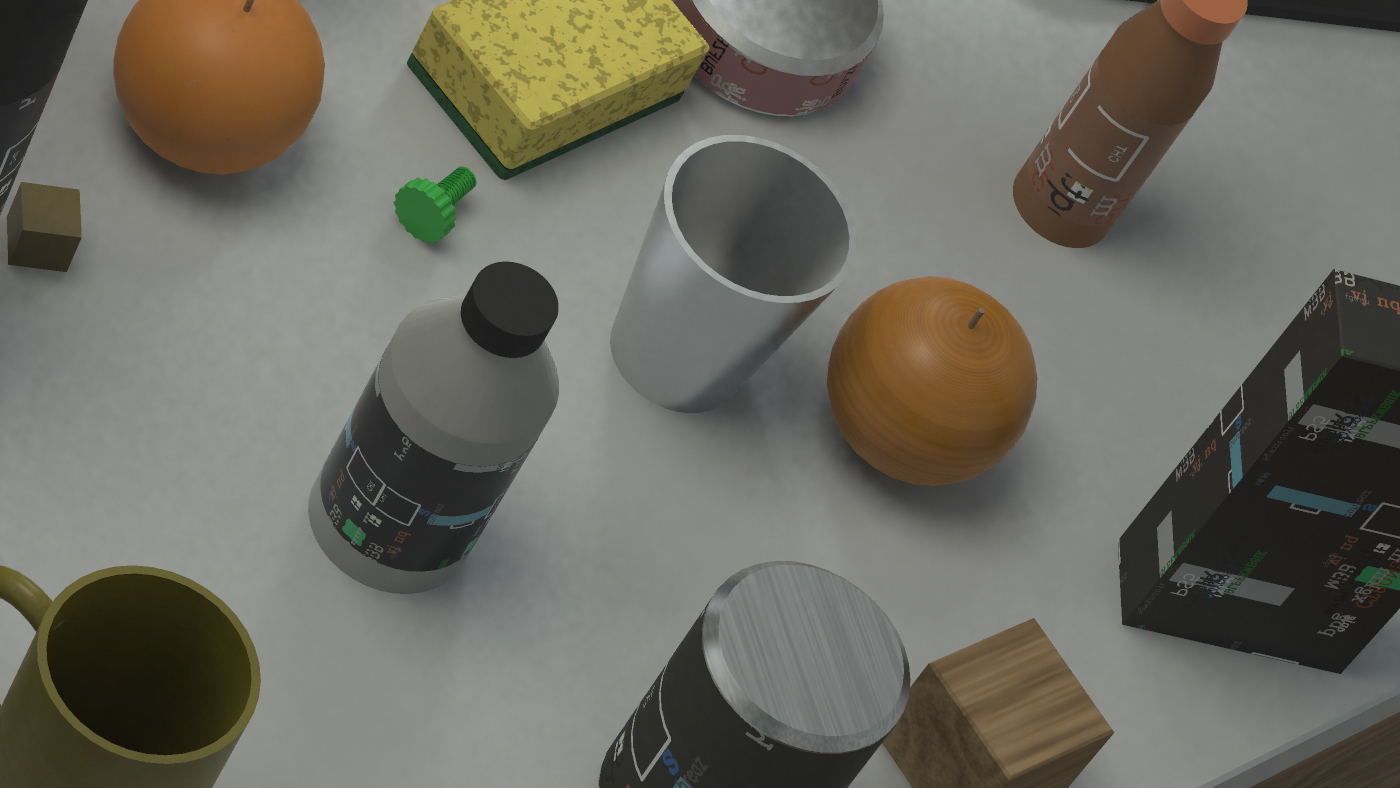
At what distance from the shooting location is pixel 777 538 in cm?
168.1

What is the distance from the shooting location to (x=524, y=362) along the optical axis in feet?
5.009

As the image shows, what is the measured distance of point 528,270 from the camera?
60.09 inches

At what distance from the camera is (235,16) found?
163.5 cm

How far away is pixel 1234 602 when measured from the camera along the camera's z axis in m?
1.703

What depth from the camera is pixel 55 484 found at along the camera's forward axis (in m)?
1.579

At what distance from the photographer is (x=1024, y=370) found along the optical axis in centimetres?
168.4

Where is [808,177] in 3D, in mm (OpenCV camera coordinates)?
(40, -79, 1671)

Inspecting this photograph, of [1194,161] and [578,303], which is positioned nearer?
[578,303]

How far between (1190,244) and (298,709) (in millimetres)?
467

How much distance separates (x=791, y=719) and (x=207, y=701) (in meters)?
0.190

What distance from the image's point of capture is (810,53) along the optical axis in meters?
1.778

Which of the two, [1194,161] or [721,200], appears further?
[1194,161]

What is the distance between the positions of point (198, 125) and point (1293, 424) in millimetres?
402

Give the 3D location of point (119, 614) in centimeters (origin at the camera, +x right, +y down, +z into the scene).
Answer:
(-18.4, 7.0, 145.3)

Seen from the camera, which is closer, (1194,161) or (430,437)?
(430,437)

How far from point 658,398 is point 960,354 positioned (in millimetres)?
114
